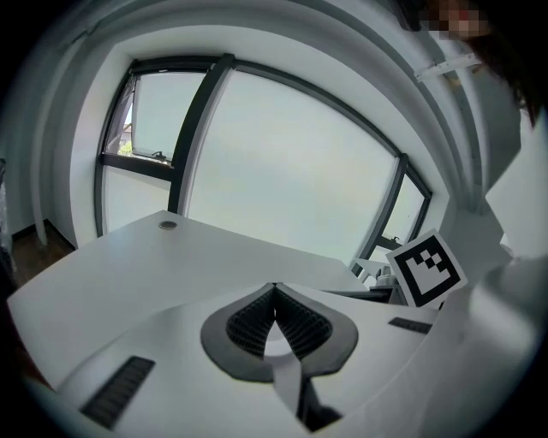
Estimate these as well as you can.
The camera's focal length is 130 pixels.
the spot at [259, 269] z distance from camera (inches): 14
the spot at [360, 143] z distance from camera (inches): 32
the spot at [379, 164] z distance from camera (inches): 35
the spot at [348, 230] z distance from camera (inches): 41
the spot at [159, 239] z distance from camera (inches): 12
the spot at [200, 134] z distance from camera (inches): 26
